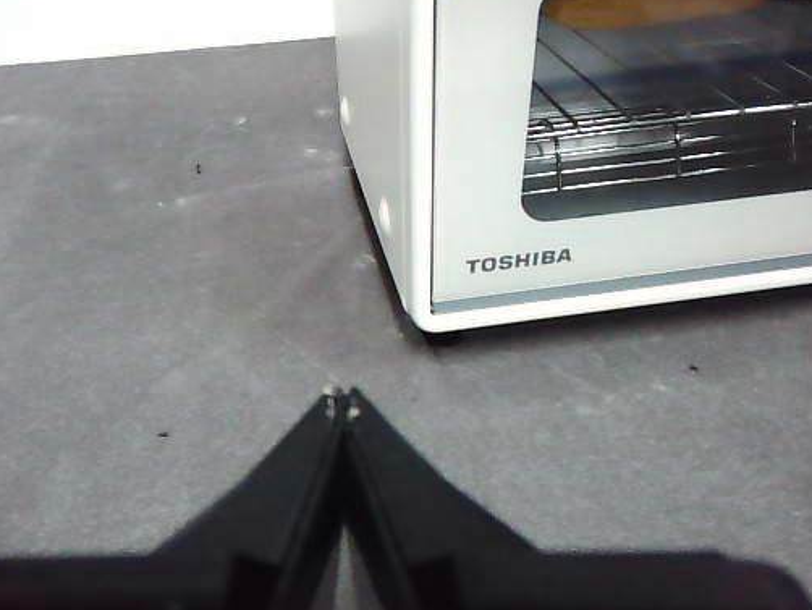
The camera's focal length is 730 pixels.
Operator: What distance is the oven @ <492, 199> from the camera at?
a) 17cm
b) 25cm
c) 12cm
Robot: b
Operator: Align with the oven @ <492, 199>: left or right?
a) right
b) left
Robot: a
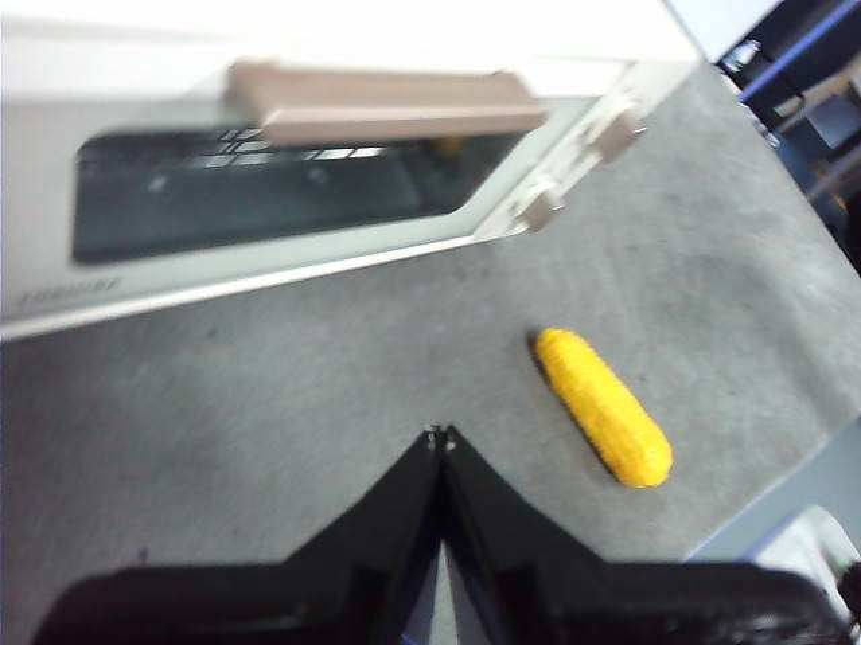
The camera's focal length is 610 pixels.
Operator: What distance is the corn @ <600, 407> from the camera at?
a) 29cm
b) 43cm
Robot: b
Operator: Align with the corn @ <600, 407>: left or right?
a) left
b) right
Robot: b
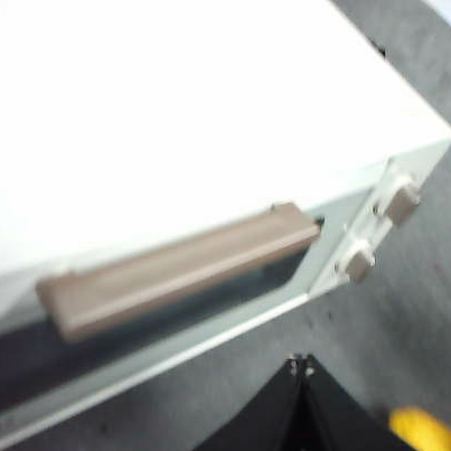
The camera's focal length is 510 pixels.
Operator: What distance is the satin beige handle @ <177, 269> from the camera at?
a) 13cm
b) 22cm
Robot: b
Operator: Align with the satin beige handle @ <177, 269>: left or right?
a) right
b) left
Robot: b
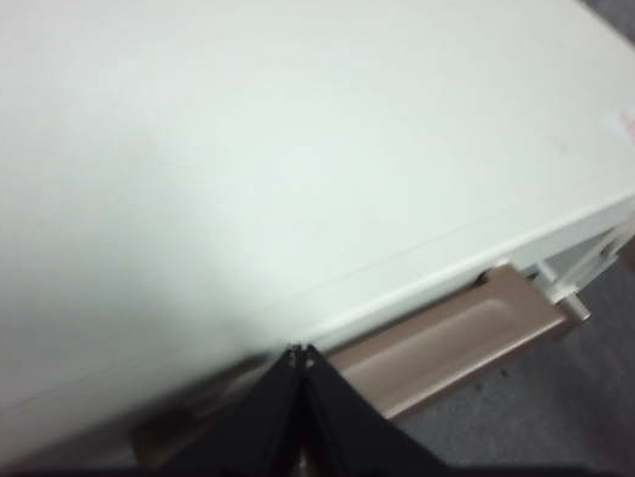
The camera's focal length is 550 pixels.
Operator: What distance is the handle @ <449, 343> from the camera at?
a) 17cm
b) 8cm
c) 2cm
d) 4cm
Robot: a
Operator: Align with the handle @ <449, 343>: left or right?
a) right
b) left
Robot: a
